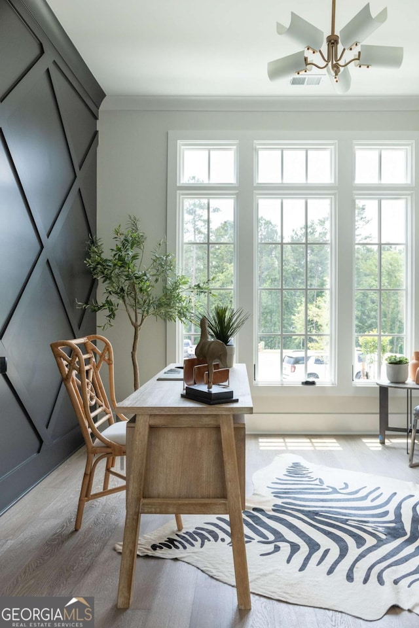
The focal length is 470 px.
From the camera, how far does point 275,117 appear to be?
477 cm

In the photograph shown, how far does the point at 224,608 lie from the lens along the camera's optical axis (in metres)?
1.90

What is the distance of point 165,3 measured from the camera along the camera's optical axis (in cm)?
329

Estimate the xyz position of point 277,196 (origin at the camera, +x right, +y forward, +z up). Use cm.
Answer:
(70, 482, 121)

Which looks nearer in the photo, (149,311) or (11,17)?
(11,17)

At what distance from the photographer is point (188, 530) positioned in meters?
2.58

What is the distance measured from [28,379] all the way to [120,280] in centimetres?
156

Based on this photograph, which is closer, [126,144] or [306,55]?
[306,55]

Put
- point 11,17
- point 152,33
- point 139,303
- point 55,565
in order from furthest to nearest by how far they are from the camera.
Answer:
1. point 139,303
2. point 152,33
3. point 11,17
4. point 55,565

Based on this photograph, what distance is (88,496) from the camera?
263cm

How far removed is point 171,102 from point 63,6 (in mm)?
1562

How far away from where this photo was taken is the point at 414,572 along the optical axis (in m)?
2.16

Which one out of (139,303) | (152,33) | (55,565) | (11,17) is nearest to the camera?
(55,565)

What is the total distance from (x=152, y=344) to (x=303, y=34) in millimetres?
3031

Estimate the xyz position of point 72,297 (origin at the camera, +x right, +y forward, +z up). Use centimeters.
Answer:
(-118, 404, 14)

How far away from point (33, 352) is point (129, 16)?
253cm

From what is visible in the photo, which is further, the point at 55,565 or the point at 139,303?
the point at 139,303

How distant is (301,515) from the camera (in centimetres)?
279

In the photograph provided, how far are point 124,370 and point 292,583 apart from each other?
2.97 m

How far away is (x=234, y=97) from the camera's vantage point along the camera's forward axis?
15.4 ft

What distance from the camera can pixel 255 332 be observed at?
479 centimetres

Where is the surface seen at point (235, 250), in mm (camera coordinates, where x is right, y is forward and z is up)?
(265, 4801, 647)

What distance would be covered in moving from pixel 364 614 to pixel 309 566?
375mm
